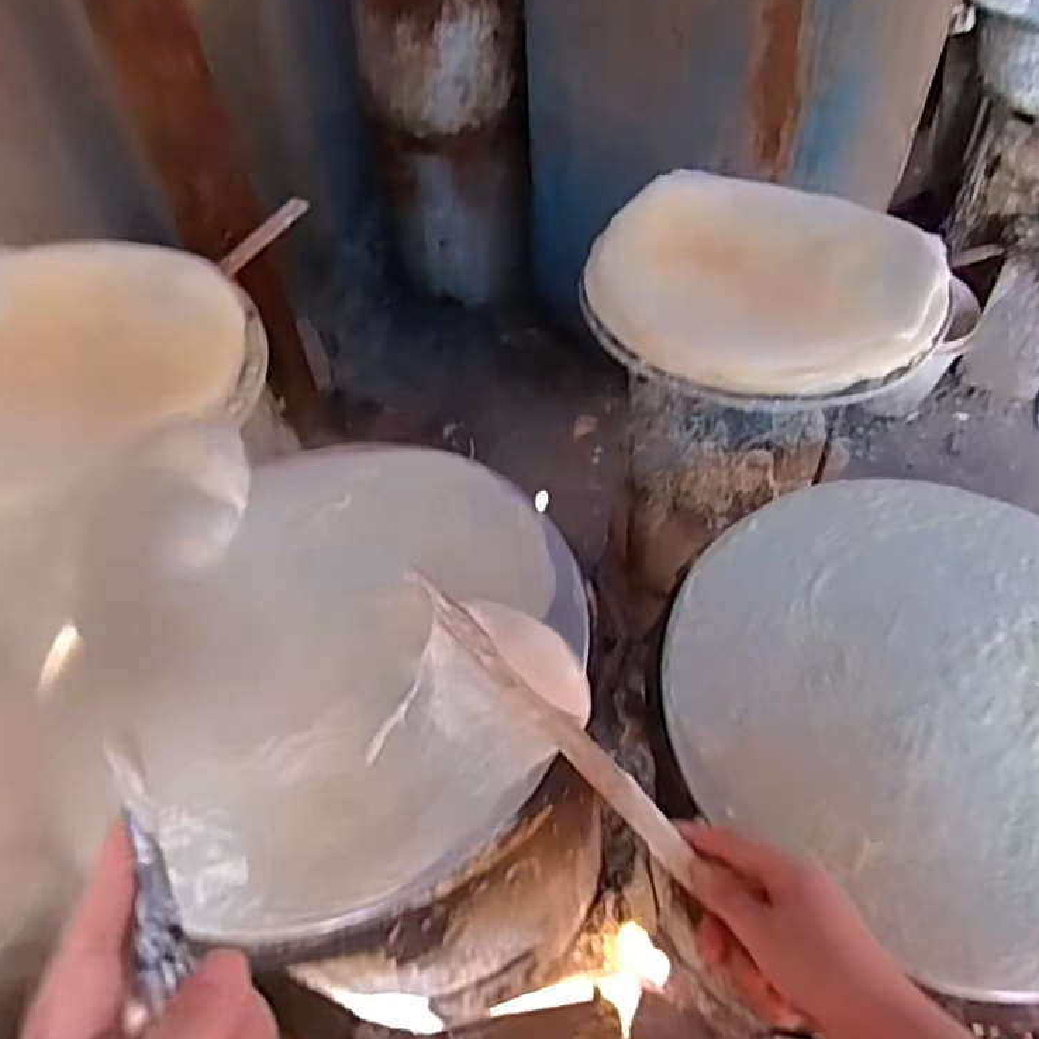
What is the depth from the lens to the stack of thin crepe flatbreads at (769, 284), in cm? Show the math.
Edges: (590, 251), (945, 324)
Real span across the line of sight ≈ 37.4 cm
Span in pixels = √((945 − 590)² + (324 − 251)²) = 362 px
Focal length ≈ 800 px
Distance from the camera = focal length × real span / span in pixels = 800 × 37.4 / 362 = 82.7 cm
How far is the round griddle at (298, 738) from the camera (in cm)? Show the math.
Edges: (333, 446), (333, 942)
Real span across the line of sight ≈ 34.7 cm
Span in pixels = 942 − 446 = 496 px
Distance from the camera = focal length × real span / span in pixels = 800 × 34.7 / 496 = 56.0 cm
